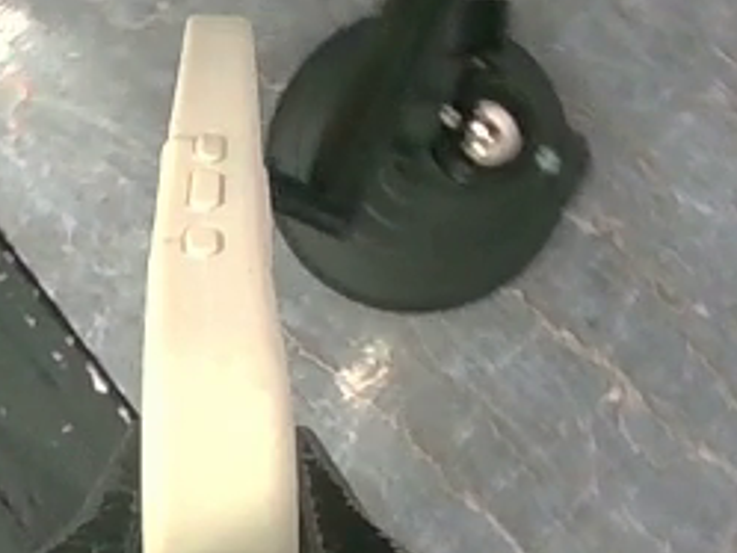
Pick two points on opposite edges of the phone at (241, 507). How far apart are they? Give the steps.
Actual span ≈ 1.3 cm
Endpoints: (140, 507), (297, 507)
Span in the image = 297 - 140 = 157 px
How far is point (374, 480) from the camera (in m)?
0.444
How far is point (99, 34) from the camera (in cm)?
43.9
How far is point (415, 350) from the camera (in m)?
0.441
